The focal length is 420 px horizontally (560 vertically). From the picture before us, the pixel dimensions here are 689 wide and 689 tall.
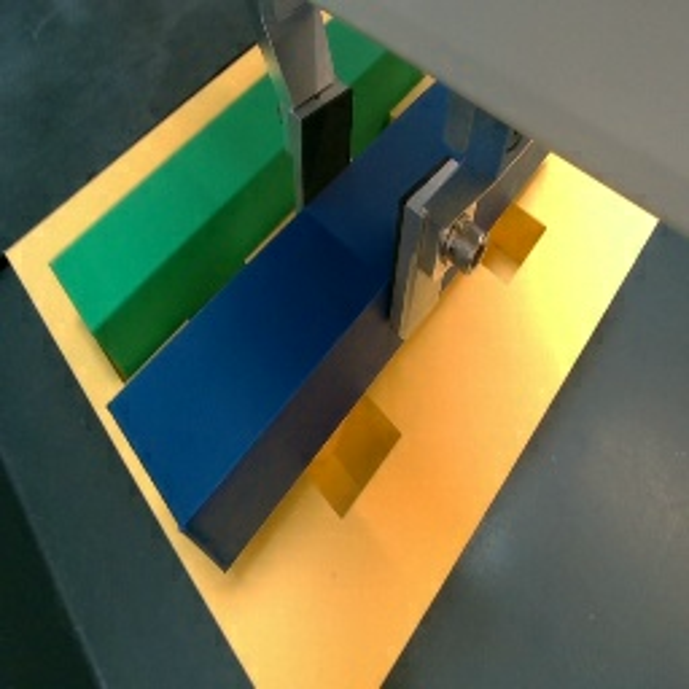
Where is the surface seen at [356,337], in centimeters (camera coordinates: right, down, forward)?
(0.6, -0.2, 12.3)

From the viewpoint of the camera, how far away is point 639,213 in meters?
0.189

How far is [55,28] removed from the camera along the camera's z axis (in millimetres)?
281

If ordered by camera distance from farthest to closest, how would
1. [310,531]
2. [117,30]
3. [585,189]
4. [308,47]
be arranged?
1. [117,30]
2. [585,189]
3. [310,531]
4. [308,47]

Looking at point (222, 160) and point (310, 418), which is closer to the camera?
point (310, 418)

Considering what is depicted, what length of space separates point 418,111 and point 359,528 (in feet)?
0.384

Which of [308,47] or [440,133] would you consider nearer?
[308,47]

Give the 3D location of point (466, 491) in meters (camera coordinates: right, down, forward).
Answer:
(0.046, 0.038, 0.148)

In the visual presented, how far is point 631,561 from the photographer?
184 mm

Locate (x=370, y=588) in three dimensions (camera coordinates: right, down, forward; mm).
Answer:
(11, 60, 139)

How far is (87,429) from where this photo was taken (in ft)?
0.755

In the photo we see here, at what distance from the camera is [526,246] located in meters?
0.206

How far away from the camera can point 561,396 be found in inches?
8.50

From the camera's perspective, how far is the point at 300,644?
0.134m

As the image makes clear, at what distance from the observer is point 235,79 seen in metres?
0.252

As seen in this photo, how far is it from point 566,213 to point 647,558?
0.395 ft

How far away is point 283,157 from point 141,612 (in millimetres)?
169

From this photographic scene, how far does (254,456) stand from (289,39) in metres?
0.085

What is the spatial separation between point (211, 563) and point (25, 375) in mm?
178

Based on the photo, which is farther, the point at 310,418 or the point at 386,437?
the point at 386,437

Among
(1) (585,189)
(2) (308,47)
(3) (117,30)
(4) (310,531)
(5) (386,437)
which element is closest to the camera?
(2) (308,47)

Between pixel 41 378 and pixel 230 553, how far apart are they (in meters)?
0.193

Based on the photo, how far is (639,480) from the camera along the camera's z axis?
0.197 meters
